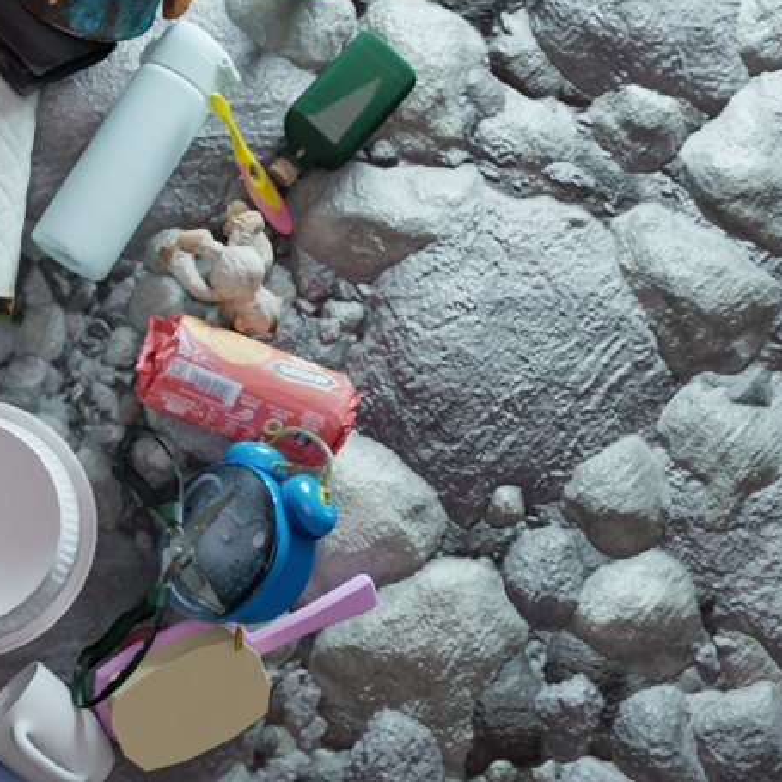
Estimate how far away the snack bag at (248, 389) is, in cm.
119.6
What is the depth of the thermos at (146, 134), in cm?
120.8
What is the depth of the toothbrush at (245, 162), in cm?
121.6
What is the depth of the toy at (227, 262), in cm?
121.5
